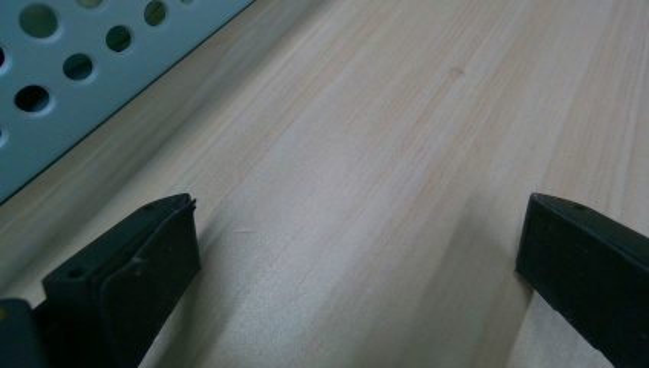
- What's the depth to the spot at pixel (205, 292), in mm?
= 94
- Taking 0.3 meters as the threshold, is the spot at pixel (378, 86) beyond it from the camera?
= no
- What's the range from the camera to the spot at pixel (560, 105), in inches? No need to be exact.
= 5
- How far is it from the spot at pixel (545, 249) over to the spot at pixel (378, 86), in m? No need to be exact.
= 0.08
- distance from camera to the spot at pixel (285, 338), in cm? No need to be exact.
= 9
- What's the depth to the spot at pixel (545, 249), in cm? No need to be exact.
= 8
